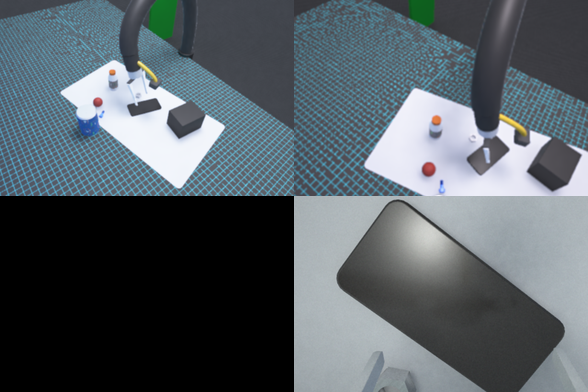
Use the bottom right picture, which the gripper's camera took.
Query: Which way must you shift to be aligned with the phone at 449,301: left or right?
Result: left
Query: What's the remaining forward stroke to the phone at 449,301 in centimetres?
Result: 4.8
